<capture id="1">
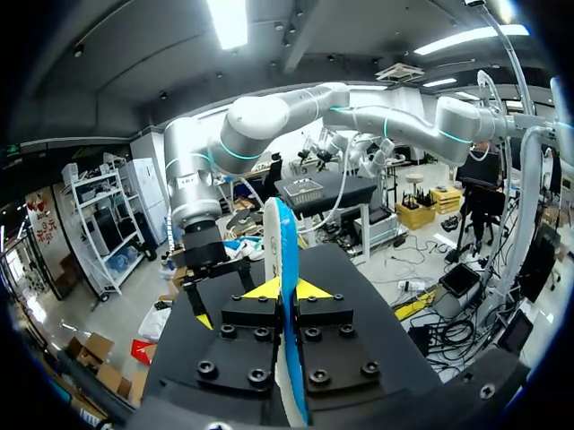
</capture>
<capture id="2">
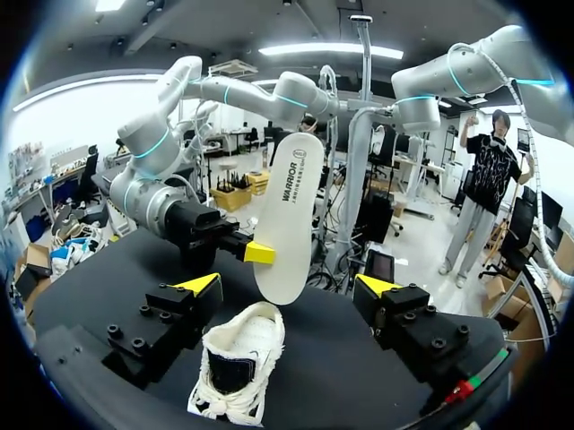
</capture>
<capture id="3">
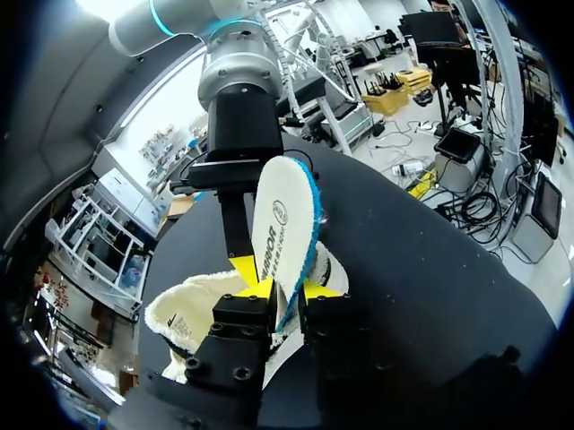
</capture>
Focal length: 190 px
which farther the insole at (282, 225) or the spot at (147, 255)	The spot at (147, 255).
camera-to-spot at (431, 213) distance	0.16 meters.
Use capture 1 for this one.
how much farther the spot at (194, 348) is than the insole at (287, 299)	0.28 meters.
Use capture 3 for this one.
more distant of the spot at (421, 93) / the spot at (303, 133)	The spot at (303, 133).
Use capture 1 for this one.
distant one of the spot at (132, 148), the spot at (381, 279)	The spot at (132, 148).
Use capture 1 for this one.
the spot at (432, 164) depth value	4.36 meters.
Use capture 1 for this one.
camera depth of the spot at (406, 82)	3.96 meters.
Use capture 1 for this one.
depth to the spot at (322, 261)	0.67 meters.
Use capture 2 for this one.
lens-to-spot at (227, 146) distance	5.66 meters.
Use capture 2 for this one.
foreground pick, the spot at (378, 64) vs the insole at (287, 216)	The insole at (287, 216).
